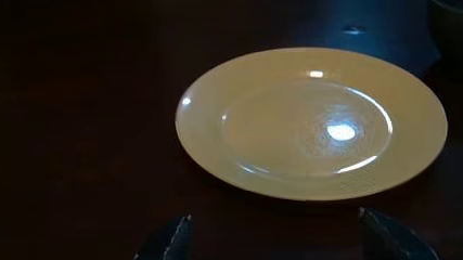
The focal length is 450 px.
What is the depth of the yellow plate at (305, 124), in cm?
33.7
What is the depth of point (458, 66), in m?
0.404
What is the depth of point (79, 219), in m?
0.307
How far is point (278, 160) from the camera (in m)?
0.328
